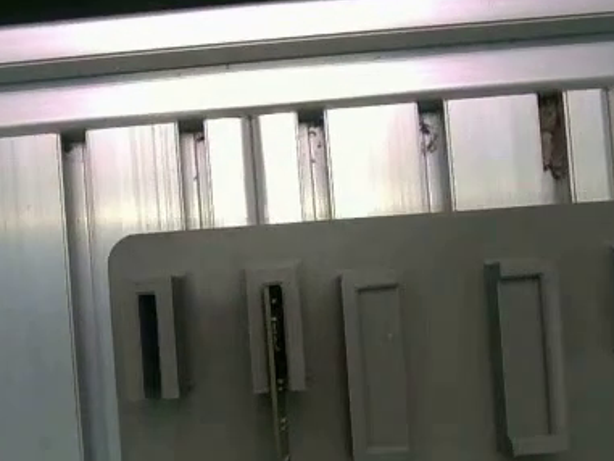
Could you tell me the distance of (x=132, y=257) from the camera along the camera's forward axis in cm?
20.1

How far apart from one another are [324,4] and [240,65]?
0.034 m

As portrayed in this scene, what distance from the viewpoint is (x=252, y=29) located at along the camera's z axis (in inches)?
8.54

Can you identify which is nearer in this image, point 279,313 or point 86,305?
point 279,313

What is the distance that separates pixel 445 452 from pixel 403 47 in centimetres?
13.3

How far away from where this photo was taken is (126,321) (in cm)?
17.9

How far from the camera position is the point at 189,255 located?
0.663 ft

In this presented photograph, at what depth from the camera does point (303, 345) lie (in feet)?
0.659

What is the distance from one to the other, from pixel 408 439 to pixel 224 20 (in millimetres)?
149

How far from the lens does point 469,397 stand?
0.203 metres

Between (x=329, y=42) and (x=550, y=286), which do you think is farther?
(x=329, y=42)

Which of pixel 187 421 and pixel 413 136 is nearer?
pixel 187 421

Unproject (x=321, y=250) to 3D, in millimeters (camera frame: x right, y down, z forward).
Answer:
(4, 7, 204)

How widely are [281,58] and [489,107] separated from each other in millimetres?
71

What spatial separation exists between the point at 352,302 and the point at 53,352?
0.100m

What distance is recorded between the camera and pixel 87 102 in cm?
21.2

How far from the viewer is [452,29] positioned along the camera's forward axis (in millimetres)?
222

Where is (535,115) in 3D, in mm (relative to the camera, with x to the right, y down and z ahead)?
(75, -38, 222)

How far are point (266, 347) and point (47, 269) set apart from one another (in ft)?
0.267

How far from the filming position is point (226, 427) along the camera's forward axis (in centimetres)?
19.8

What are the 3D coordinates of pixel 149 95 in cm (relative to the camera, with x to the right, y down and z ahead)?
(-5.3, -4.5, 21.4)
